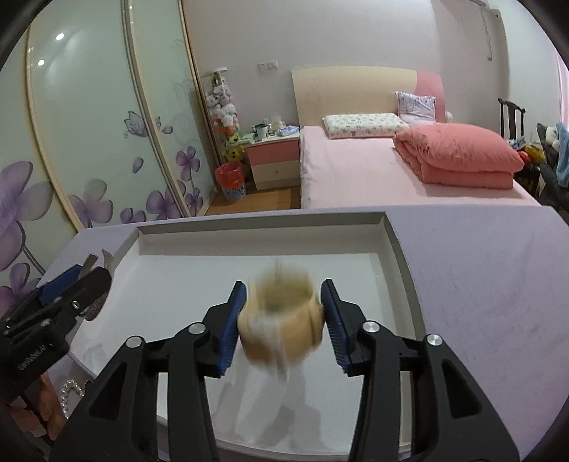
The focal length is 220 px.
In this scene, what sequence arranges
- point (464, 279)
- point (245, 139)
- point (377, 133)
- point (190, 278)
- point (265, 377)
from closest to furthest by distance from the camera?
point (265, 377), point (464, 279), point (190, 278), point (377, 133), point (245, 139)

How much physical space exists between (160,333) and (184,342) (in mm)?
144

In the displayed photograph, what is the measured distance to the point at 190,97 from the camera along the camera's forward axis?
1.58 meters

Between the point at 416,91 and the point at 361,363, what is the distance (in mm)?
2270

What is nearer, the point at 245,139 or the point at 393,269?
the point at 393,269

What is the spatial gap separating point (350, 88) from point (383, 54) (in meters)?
0.52

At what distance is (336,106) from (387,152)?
81.4cm

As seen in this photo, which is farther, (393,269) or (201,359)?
(393,269)

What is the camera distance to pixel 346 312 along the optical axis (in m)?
0.09

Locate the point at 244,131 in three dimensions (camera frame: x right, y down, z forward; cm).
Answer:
(-38.5, -97.1, 197.4)

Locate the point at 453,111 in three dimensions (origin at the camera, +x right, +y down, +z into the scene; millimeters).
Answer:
(1763, -1237, 1504)

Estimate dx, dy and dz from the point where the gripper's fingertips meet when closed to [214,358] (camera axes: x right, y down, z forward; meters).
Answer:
(-0.025, 0.007, -0.066)

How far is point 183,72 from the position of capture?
1415mm

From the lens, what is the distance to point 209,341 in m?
0.07

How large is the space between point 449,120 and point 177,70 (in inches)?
101.10

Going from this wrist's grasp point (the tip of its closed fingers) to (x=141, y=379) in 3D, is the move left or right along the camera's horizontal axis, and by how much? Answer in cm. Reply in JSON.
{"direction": "left", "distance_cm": 4.8}

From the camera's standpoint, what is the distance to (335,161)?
1173 mm

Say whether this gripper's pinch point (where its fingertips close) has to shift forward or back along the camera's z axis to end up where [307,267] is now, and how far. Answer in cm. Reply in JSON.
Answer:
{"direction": "forward", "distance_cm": 8.2}

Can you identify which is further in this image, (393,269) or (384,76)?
(384,76)

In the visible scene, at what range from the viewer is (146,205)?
1159mm

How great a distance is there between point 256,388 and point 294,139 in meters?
1.76

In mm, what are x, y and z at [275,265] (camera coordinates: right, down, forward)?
(-9, 35, 217)

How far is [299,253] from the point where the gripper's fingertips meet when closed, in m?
0.10

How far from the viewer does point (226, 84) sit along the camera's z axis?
1.62 m

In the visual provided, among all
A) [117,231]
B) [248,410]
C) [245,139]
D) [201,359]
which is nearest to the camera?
[201,359]

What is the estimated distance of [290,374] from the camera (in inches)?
5.19

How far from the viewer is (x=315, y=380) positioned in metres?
0.12
